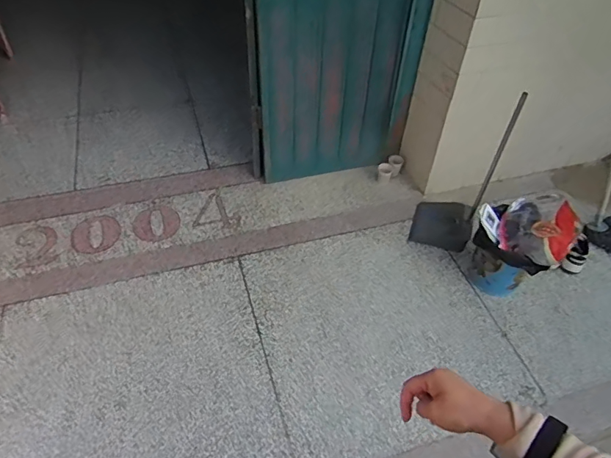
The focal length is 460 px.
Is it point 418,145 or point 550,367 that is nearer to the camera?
point 550,367

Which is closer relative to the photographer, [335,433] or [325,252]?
[335,433]

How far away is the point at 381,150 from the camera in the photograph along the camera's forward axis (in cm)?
205.4

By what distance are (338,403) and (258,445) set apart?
0.27 meters

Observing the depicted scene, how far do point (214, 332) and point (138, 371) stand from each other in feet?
0.87

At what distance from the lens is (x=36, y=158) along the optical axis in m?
2.16

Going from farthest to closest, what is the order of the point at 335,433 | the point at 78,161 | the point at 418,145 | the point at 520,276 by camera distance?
the point at 78,161 → the point at 418,145 → the point at 520,276 → the point at 335,433

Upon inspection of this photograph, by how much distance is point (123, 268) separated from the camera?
1.74 m

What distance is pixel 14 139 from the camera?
2.17 m

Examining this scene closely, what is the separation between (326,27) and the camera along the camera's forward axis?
1658mm

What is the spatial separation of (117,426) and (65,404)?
0.605ft

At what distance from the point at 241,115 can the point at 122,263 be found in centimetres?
107.7

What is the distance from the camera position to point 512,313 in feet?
5.38

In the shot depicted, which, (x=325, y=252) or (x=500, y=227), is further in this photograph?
(x=325, y=252)

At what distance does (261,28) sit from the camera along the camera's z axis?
5.227 feet

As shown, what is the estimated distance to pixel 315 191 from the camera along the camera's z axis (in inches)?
78.16

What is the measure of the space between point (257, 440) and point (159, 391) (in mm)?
346

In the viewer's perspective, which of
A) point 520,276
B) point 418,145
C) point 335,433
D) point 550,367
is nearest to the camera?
point 335,433

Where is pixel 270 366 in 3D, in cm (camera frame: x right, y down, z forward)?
(-11.3, 44.9, 149.3)

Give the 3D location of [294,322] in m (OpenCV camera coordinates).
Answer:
(-0.036, 0.326, 1.592)

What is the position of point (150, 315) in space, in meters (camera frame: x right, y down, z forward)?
(-0.545, 0.303, 1.614)

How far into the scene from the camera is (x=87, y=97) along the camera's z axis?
7.949ft

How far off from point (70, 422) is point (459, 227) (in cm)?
151.6
